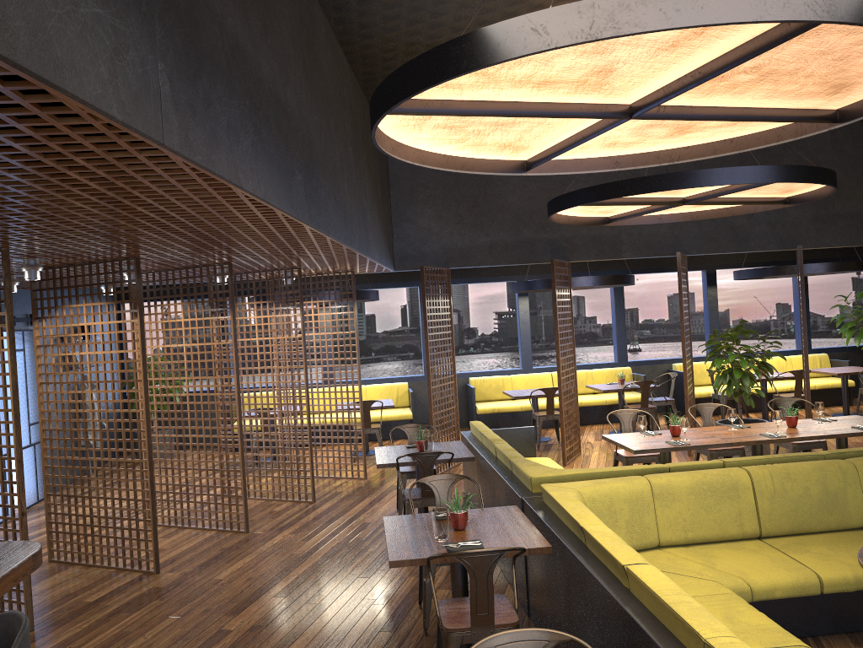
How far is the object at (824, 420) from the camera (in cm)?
753.7
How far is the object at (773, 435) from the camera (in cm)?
688.8
